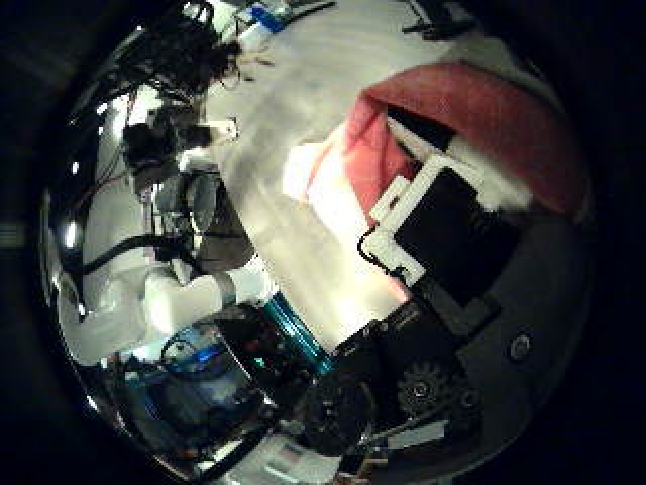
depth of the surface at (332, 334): 258 mm
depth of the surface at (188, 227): 1247 mm
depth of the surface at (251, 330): 505 mm
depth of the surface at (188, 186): 1118 mm
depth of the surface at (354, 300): 237 mm
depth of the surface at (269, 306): 454 mm
